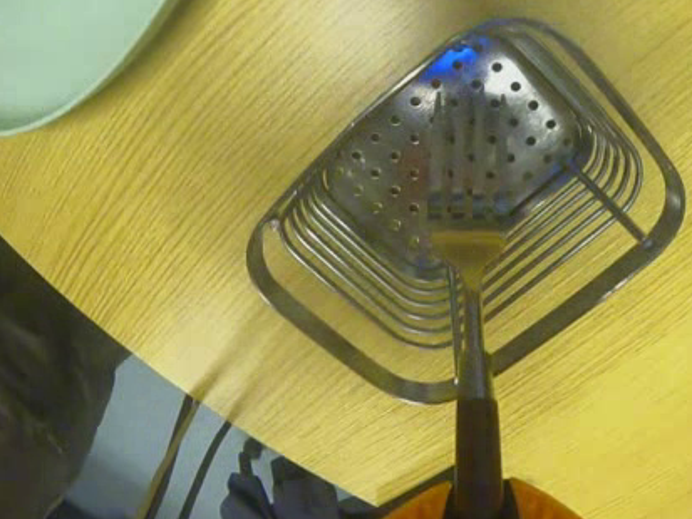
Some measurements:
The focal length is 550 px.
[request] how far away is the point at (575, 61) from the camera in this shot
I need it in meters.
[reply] 0.189
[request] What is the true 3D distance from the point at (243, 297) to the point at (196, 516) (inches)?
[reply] 54.8
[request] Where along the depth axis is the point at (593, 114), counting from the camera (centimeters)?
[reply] 19.4
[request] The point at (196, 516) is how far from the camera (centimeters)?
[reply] 134.4
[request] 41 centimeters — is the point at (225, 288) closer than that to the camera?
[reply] Yes
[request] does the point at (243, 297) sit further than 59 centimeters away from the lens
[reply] No
